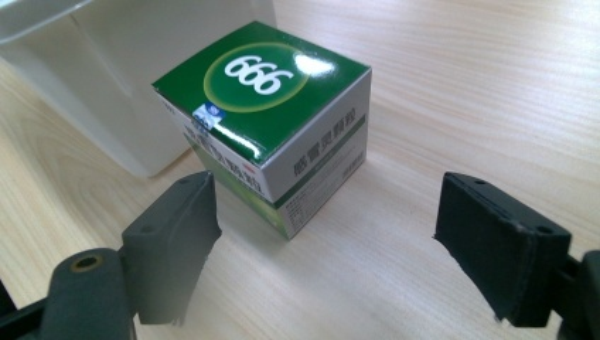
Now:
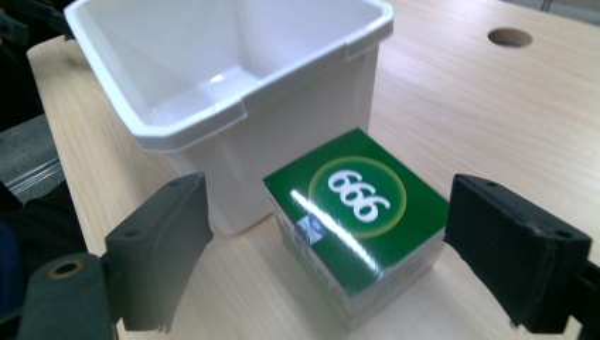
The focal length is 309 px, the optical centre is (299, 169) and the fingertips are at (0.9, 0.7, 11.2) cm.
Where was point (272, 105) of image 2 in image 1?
out of view
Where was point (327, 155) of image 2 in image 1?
[221, 48]
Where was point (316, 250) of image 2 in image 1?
[216, 132]
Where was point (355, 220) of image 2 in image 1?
[256, 95]
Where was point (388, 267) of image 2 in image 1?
[297, 129]
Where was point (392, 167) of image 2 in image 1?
[294, 44]
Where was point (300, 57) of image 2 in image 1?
out of view
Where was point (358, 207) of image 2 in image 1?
[259, 84]
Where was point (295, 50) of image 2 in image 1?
out of view
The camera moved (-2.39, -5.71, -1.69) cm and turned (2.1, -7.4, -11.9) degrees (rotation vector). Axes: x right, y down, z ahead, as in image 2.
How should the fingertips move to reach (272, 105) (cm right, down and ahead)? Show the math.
In image 1: out of view, so can't triangulate
Depth by eye ≈ 17.8 cm
Right of the camera = (x − centre x) × depth / focal length = (272 − 299) × 17.8 / 309 = -1.6 cm
Down from the camera = (y − centre y) × depth / focal length = (105 − 169) × 17.8 / 309 = -3.7 cm
Offset = (right, down, depth) − fingertips = (-1.6, -3.7, 17.8) − (0.9, 0.7, 11.2) = (-2.5, -4.4, 6.6) cm
Between the fingers? no
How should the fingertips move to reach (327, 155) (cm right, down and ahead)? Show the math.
In image 1: (221, 48)
Lens distortion: small
Corrected for the turn = (221, 48) rotated by (-2.1, 7.4, 11.9) degrees = (287, 54)
Parallax in y = 54 − 155 = -101 px
Pixels from centre = 54 − 169 = -115 px
Depth = (focal length × move down − pixels from centre × move ahead) / parallax = (309 × (-5.71) − (-115) × (-1.69)) / (-101) = (-1764.39 − 194.35) / (-101) = -1958.74 / (-101) = 19.4 cm
Right of the camera = (x − centre x) × depth / focal length = (327 − 299) × 19.4 / 309 = 1.8 cm
Down from the camera = (y − centre y) × depth / focal length = (155 − 169) × 19.4 / 309 = -0.9 cm
Offset = (right, down, depth) − fingertips = (1.8, -0.9, 19.4) − (0.9, 0.7, 11.2) = (0.9, -1.6, 8.2) cm
Between the fingers? no
